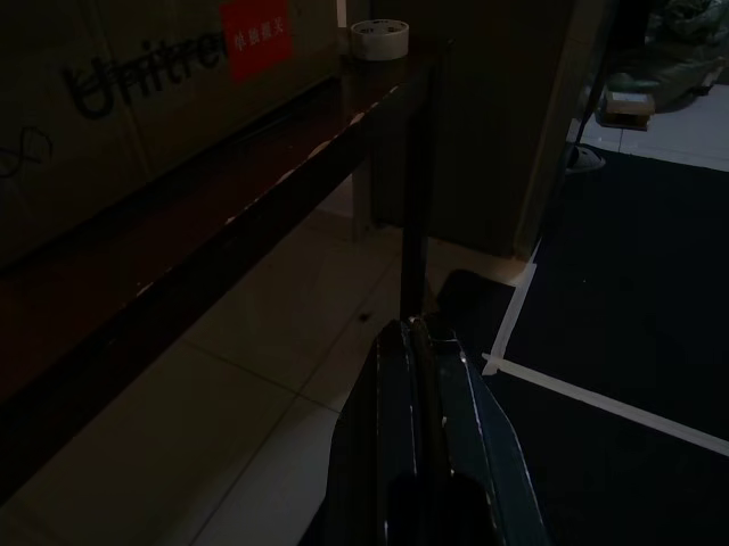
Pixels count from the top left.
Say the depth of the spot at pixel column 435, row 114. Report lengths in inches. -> Approximately 30.6 inches
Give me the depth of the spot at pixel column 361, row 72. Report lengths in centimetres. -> Approximately 61.9 centimetres
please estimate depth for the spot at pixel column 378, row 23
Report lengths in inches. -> Approximately 27.1 inches
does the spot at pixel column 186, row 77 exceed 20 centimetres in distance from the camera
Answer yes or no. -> Yes
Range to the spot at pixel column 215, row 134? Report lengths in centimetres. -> Approximately 43.8 centimetres
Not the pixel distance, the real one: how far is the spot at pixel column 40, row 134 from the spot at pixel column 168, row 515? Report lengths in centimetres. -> Approximately 81.3 centimetres
